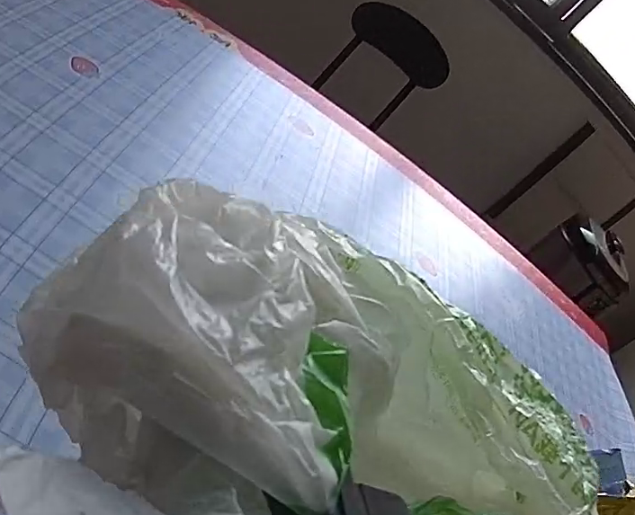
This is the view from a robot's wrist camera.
- depth to the point at [259, 514]: 86 millimetres.
- farther of the point at [271, 393] and the point at [532, 196]: The point at [532, 196].
- plastic bag in view: Y.
